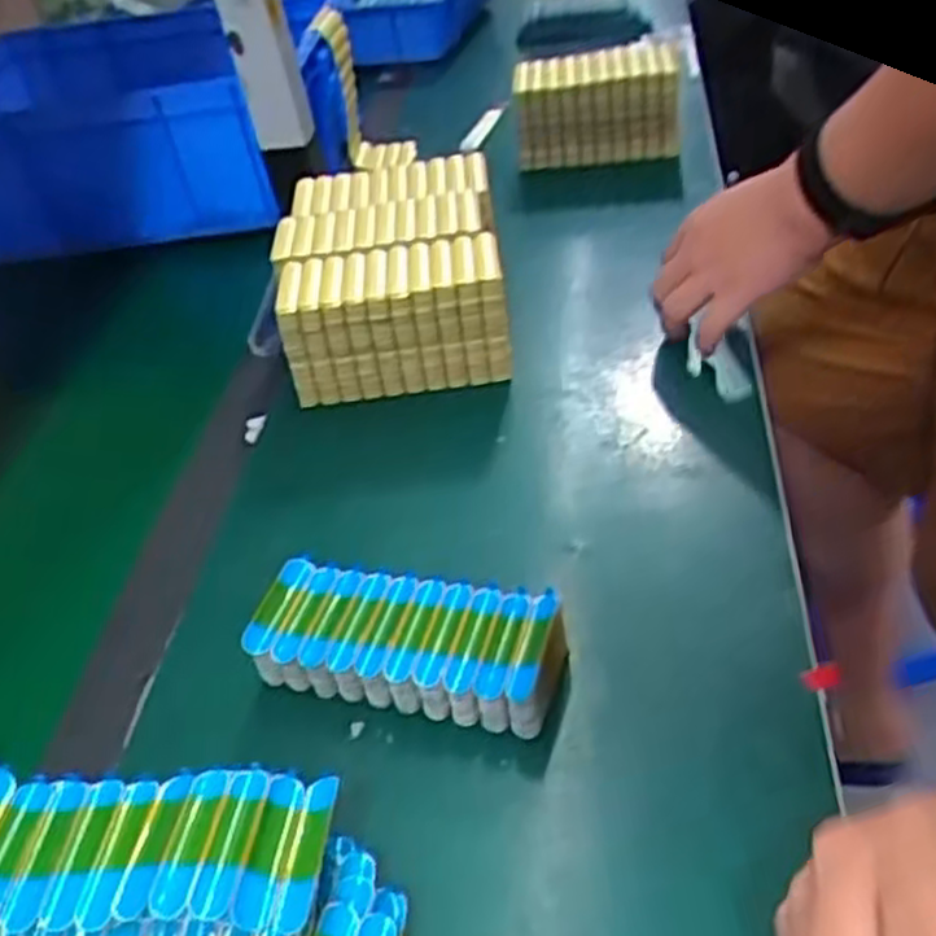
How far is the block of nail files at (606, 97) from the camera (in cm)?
98.7
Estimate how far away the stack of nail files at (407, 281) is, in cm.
76.8
